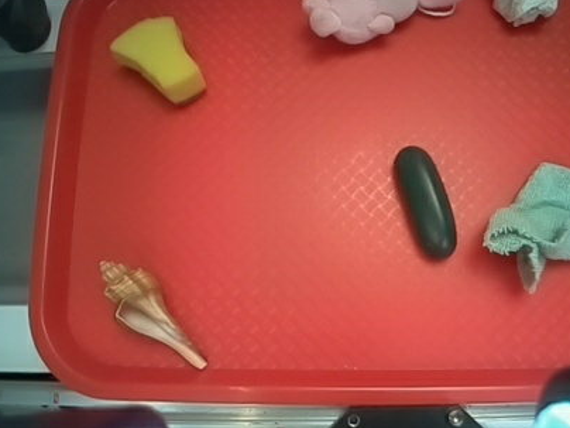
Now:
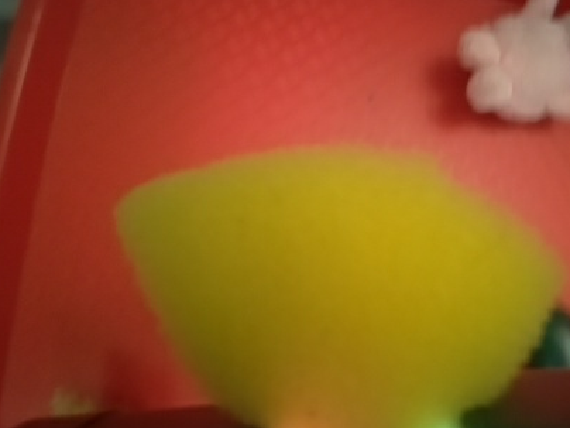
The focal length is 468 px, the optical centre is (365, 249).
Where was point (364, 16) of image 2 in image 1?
[255, 13]
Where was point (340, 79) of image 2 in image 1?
[248, 51]
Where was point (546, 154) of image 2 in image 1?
[388, 62]
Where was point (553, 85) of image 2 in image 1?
[365, 11]
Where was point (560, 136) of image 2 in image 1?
[394, 48]
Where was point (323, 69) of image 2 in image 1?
[237, 48]
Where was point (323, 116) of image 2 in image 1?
[242, 73]
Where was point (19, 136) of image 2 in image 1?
[65, 123]
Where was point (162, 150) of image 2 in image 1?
[150, 115]
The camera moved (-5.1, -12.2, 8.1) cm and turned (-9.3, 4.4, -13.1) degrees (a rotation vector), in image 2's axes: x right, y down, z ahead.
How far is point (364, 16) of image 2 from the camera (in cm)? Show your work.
Same point in image 1: (255, 13)
Lens distortion: too large to triangulate
Depth ≈ 18.2 cm
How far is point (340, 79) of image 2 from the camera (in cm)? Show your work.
Same point in image 1: (248, 51)
Lens distortion: small
With the camera's turn undone = (248, 51) rotated by (9.3, -4.4, 13.1) degrees = (260, -80)
Parallax in y = -80 - 79 = -159 px
Pixels from centre = -80 - 249 = -329 px
Depth = (focal length * move down - pixels from centre * move ahead) / parallax = (468 * (-12.2) - (-329) * 8.1) / (-159) = (-5709.6 - (-2664.9)) / (-159) = -3044.7 / (-159) = 19.1 cm
